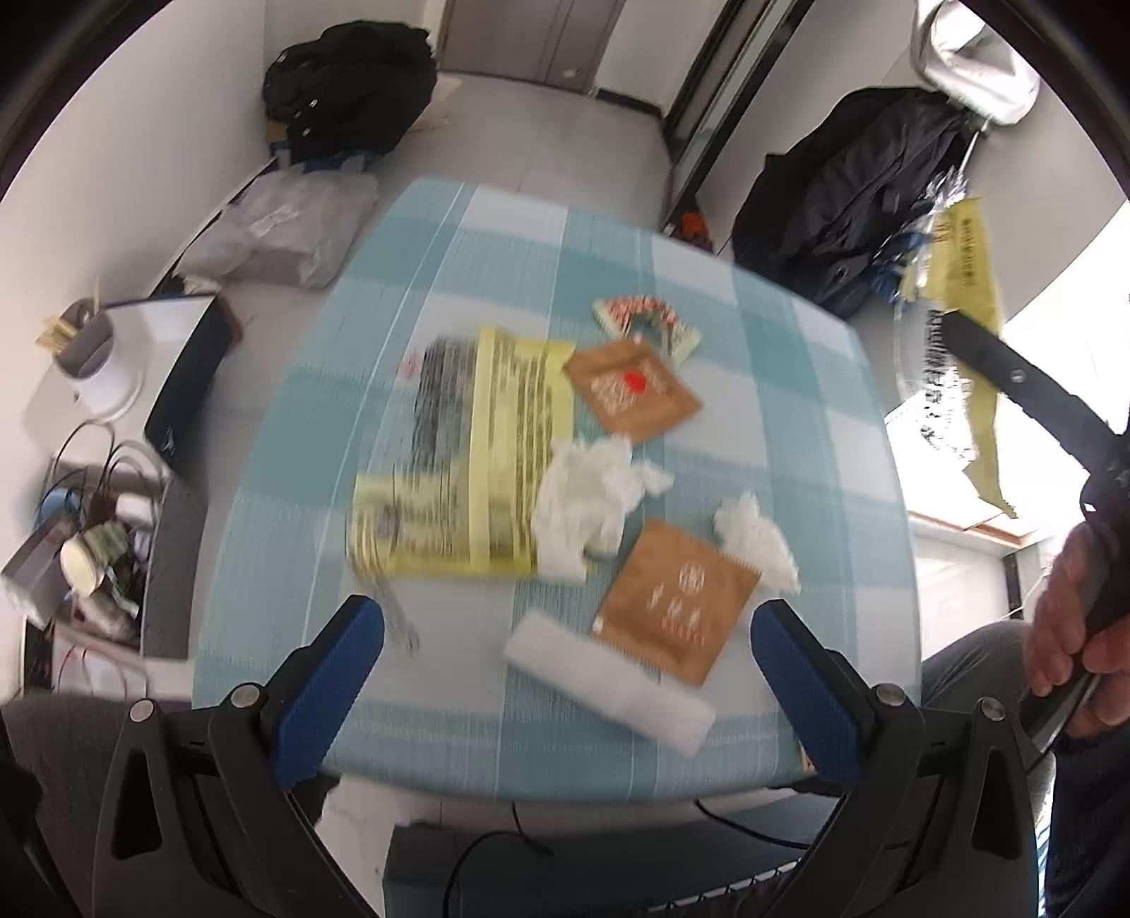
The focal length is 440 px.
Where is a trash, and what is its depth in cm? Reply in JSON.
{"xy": [590, 486], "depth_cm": 17.4}
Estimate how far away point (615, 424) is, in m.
0.23
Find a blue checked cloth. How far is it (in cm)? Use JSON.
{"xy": [786, 425], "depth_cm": 27.0}
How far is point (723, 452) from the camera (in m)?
0.24
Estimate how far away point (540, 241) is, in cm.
27.4
